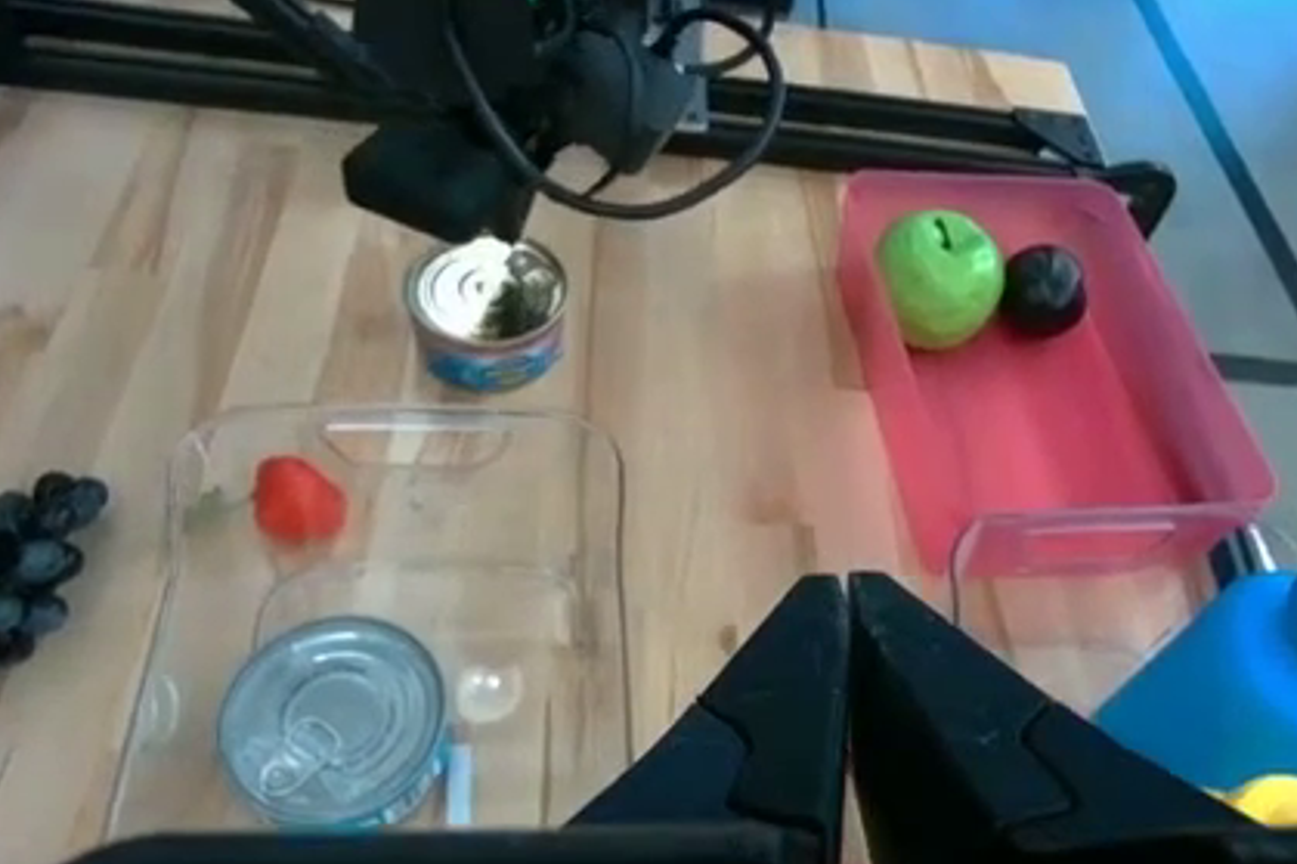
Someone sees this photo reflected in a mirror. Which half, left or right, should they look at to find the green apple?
Left.
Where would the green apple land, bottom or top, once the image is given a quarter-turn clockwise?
Bottom.
